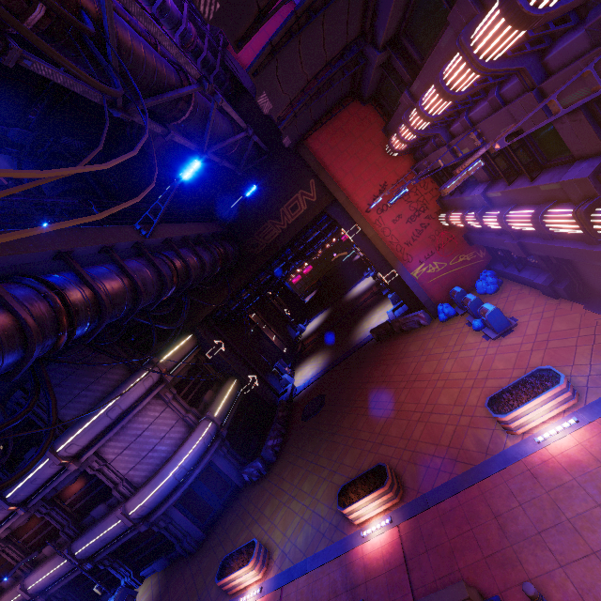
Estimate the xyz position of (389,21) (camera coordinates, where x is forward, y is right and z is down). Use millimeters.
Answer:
(9016, 2662, -8382)

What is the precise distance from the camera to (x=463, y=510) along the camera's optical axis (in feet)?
27.7

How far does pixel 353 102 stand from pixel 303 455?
61.5ft

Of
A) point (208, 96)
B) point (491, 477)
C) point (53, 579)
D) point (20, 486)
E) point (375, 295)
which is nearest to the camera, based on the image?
point (491, 477)

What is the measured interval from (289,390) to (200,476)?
8.94 metres

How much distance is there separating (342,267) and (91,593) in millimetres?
51053

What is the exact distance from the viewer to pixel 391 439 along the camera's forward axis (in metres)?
12.6

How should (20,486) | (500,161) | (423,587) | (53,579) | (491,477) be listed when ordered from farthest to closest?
1. (53,579)
2. (20,486)
3. (500,161)
4. (491,477)
5. (423,587)

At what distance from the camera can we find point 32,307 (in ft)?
20.2

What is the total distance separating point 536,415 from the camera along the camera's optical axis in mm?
8742

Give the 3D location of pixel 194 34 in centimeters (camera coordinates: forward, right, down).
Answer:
(1210, -425, -1072)

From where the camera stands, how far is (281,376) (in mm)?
26250

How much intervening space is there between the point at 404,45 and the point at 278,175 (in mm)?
9854

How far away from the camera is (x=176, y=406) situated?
17.7 m

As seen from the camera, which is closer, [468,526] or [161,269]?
[468,526]

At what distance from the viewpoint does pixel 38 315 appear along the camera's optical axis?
6227 mm

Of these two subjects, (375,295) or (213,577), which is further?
(375,295)

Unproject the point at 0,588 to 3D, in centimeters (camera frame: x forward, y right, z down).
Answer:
(1939, -1936, 1857)

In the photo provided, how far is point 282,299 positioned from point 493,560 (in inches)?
1580

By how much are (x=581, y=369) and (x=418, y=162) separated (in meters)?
11.0

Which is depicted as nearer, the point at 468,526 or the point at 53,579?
the point at 468,526

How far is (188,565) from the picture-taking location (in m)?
15.8

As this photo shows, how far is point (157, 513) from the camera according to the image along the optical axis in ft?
50.8
